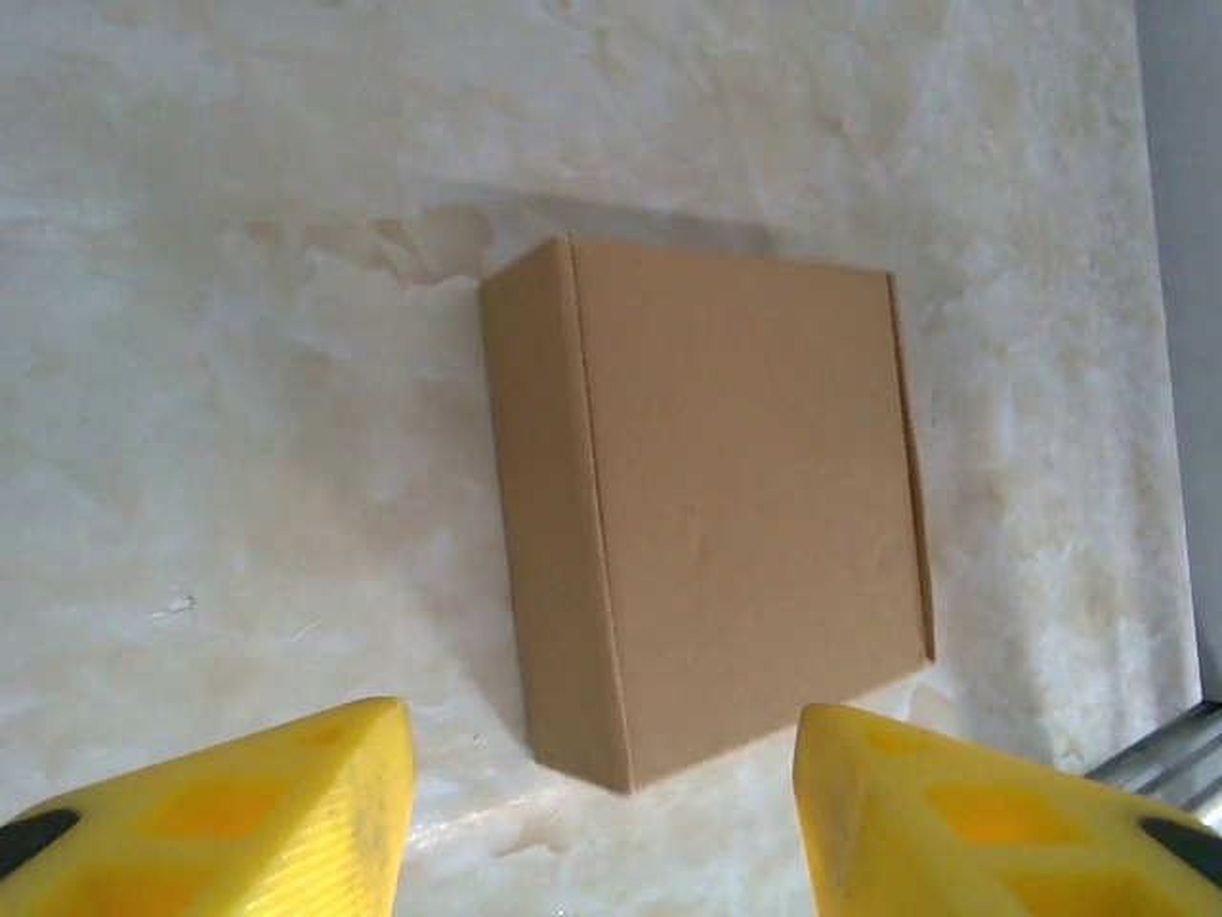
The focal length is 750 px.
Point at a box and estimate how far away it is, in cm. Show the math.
Location: (707, 457)
Endpoints: (683, 251), (738, 744)
Size in the image = √((738 - 683)² + (744 - 251)²) = 496 px
True size ≈ 14.8 cm
Depth = focal length × true size / size in the image = 750 × 14.8 / 496 = 22.4 cm
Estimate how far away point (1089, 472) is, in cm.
47.6
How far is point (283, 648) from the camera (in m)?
0.201
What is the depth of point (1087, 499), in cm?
47.2
